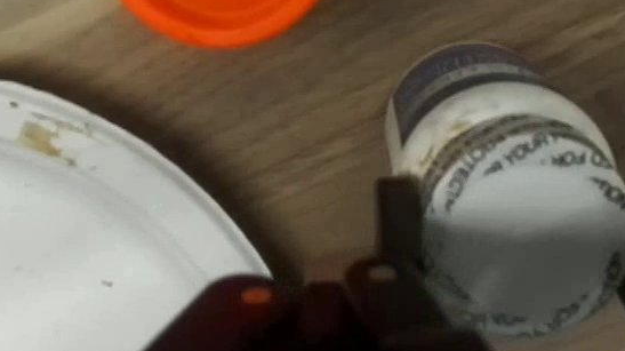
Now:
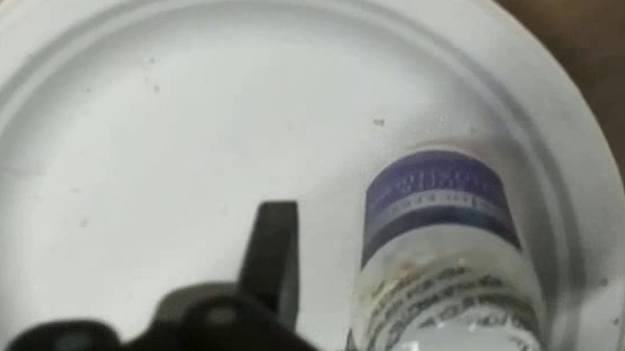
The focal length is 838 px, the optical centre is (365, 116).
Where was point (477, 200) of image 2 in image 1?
out of view
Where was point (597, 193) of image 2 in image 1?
out of view
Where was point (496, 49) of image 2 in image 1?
[231, 264]
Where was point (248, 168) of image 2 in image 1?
out of view
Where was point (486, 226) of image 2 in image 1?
out of view
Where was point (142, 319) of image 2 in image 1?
out of view
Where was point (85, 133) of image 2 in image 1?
out of view
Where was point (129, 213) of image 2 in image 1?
out of view
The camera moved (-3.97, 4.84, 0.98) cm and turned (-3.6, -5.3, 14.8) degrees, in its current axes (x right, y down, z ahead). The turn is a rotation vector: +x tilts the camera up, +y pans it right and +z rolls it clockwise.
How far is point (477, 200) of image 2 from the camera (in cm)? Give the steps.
Match in image 1: out of view, so can't triangulate
Estimated depth ≈ 21.2 cm
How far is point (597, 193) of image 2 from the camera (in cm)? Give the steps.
Match in image 1: out of view, so can't triangulate
Estimated depth ≈ 23.2 cm
